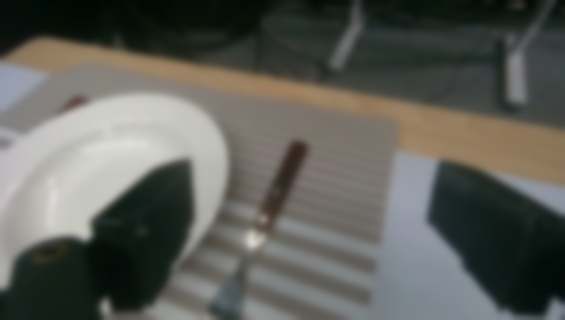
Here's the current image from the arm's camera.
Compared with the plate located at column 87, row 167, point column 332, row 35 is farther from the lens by 128.1 centimetres.
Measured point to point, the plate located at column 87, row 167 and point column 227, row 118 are 14.5 centimetres apart.
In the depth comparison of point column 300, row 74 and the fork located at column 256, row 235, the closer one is the fork located at column 256, row 235.
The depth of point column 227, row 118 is 32.4 centimetres.
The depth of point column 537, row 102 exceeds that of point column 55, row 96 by 81.1 centimetres.
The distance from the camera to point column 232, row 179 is 27.0 centimetres.
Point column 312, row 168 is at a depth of 27.3 centimetres.
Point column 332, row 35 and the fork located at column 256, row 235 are 154.1 centimetres apart.
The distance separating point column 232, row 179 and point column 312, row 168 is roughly 7.5 centimetres.
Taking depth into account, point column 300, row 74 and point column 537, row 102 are 98.9 centimetres apart.
